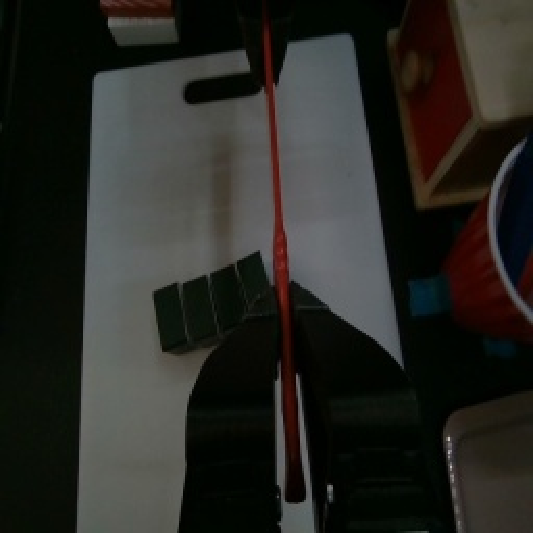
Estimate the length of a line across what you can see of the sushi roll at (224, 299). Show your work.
True size ~ 2.5 cm
Opposite edges: (212, 302), (243, 296)
Size in the image = sqrt((243 - 212)**2 + (302 - 296)**2) = 32 px
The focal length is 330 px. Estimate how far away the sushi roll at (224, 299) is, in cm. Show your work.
Distance = focal length * true size / size in the image = 330 * 2.5 / 32 = 25.8 cm
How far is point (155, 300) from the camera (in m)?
0.27
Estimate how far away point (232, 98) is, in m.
0.34
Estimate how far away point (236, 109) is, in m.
0.34
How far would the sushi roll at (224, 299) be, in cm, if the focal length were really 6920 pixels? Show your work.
Distance = focal length * true size / size in the image = 6920 * 2.5 / 32 = 540.6 cm
